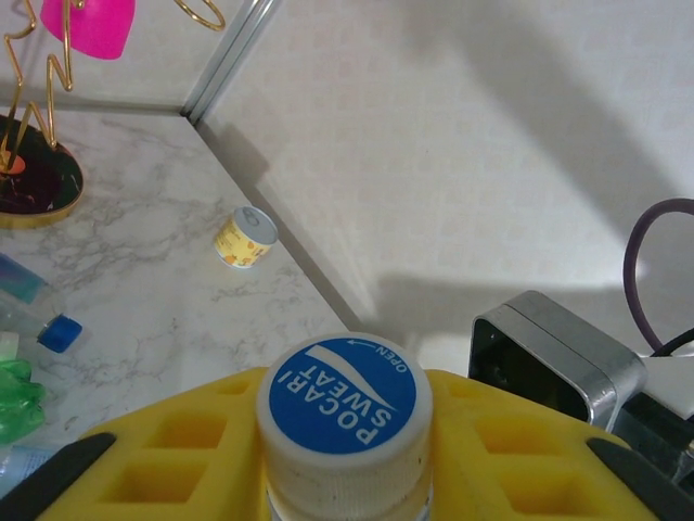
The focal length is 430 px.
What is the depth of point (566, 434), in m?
0.06
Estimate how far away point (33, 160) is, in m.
0.48
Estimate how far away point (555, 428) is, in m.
0.07
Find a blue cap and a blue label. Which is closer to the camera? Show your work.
Blue cap: pixel (63, 330), depth: about 37.6 cm
Blue label: pixel (343, 395), depth: about 7.7 cm
Compare the depths: 7.7 < 37.6
Answer: blue label
